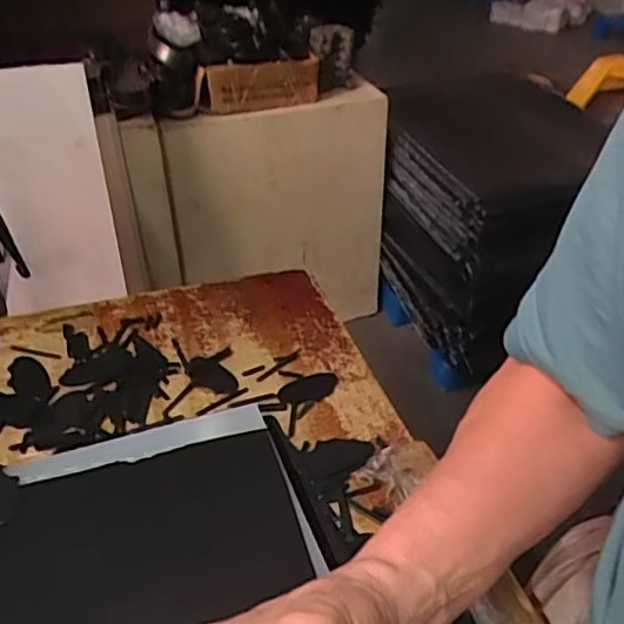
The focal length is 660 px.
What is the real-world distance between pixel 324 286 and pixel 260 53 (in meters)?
0.697

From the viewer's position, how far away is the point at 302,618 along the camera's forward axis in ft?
0.814

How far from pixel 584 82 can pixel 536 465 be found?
245.3cm

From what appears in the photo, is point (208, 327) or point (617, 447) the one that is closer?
point (617, 447)

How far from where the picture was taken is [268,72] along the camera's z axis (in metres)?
1.514

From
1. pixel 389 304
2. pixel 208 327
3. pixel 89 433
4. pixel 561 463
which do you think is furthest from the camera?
pixel 389 304

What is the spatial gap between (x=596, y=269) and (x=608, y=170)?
0.164ft

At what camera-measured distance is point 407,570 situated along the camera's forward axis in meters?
0.307

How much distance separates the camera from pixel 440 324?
5.286 feet

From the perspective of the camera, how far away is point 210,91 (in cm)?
150.2

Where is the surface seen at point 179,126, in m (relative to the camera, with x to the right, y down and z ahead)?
(-0.302, -0.422, 1.501)

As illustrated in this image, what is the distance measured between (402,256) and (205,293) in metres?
1.153

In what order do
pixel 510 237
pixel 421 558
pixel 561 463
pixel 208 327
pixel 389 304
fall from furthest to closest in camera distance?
pixel 389 304 → pixel 510 237 → pixel 208 327 → pixel 561 463 → pixel 421 558

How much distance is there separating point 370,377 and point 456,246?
3.215ft

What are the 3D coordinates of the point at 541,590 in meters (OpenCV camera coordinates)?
(0.165, 0.201, 0.478)

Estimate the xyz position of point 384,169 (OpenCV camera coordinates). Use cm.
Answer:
(19.9, -38.8, 179.7)

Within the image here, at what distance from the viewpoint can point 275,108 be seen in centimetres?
154.8

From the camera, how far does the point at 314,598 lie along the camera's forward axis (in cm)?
26.7

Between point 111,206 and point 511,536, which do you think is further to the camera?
point 111,206

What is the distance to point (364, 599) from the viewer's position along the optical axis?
275 mm

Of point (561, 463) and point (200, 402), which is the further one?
point (200, 402)

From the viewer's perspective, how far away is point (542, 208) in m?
1.516

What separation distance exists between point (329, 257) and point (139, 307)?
1253 mm
